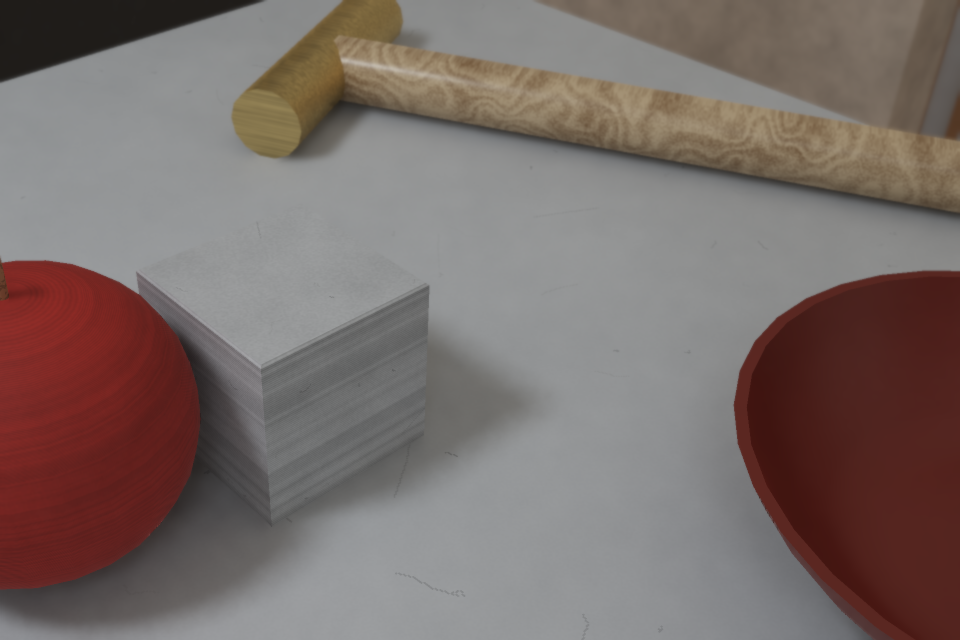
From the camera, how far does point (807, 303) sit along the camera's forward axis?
1.002 ft

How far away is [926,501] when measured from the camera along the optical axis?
293 mm

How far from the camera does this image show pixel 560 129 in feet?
1.43

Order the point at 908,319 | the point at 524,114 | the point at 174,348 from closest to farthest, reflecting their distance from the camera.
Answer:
the point at 174,348 < the point at 908,319 < the point at 524,114

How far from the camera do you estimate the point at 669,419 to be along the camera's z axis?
0.32m

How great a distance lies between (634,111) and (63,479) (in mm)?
263

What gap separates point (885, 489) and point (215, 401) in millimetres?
167

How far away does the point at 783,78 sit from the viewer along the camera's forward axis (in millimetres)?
1752

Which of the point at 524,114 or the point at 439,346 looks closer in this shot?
the point at 439,346

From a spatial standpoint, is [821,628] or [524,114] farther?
[524,114]

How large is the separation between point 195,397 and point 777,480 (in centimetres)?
13.3

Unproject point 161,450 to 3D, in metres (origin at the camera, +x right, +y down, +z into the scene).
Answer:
(-0.066, 0.027, 0.242)

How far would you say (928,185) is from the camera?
1.333 feet

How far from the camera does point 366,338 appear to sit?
10.69 inches

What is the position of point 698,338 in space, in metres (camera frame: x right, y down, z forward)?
(0.065, 0.006, 0.350)

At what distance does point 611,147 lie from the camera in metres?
0.44

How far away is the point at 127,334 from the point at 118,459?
2.6cm

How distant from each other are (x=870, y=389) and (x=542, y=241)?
0.400ft

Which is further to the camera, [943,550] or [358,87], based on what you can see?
[358,87]

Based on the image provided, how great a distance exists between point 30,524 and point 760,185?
0.955ft

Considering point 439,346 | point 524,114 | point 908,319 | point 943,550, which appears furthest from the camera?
point 524,114

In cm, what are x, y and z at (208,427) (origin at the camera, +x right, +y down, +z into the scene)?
(-6.5, 2.6, 28.3)

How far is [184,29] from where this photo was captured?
51.4 cm
